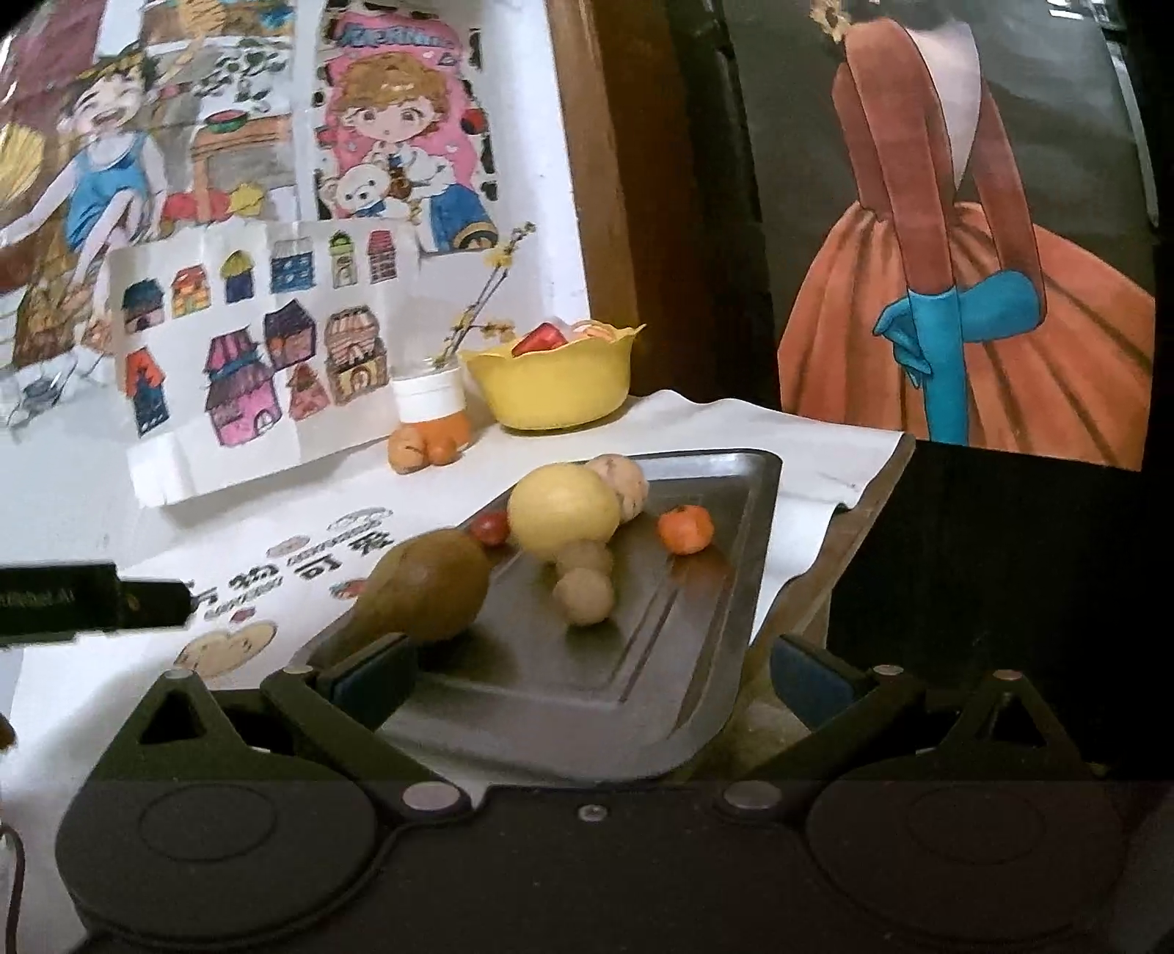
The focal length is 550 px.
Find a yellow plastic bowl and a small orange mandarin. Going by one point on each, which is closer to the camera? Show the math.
Yellow plastic bowl: pixel (555, 382), depth ≈ 56.0 cm
Small orange mandarin: pixel (684, 529), depth ≈ 28.0 cm
Comparison: 28.0 < 56.0
Closer: small orange mandarin
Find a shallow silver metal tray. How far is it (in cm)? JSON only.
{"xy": [661, 661], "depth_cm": 20.9}
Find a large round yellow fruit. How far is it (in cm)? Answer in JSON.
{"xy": [563, 512], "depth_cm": 28.7}
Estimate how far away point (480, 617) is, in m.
0.269
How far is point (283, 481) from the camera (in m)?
0.503
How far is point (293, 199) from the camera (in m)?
0.447
